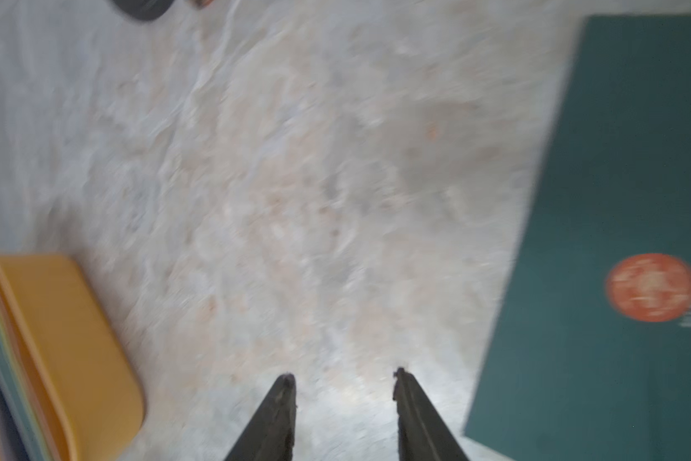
depth to the orange sticker @ (651, 282) (cm): 13.6
the orange sticker @ (651, 282) lateral position vs fingertips (cm; use signs: + is right): 14.9
EE vertical move in image to aim at the dark green envelope @ (598, 385): down
the dark green envelope @ (598, 385) left or right of hand: right
